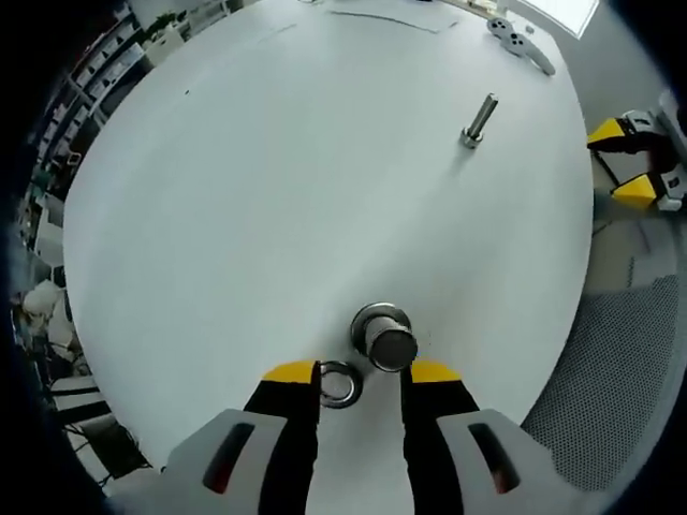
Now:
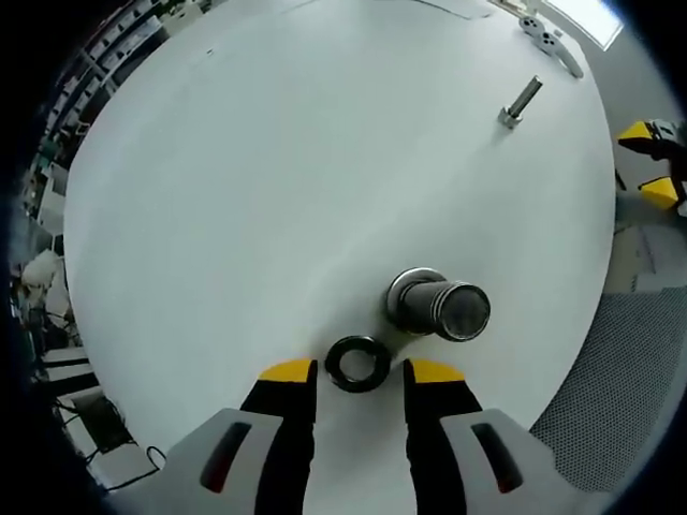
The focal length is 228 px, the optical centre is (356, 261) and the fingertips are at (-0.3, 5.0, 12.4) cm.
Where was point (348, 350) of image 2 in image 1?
[327, 373]
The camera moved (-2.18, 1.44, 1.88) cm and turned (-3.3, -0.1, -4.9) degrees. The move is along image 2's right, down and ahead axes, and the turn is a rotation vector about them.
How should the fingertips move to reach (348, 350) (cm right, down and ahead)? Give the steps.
Match in image 1: (327, 373)
Lens distortion: too large to triangulate
Depth: about 12.2 cm
Right of the camera: about -0.5 cm
Down from the camera: about 5.1 cm
From the fingertips = (right, down, depth) - fingertips = (-0.5, 5.1, 12.2) - (-0.3, 5.0, 12.4) = (-0.2, 0.1, -0.2) cm
Is that point where the fingertips would close? yes
